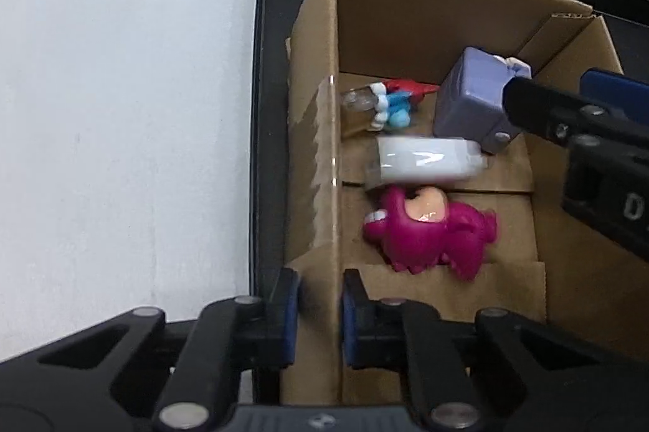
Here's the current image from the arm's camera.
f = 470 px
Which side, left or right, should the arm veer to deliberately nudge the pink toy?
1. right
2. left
1
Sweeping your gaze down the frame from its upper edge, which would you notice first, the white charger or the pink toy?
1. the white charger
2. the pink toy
1
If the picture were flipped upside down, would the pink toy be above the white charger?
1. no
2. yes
2
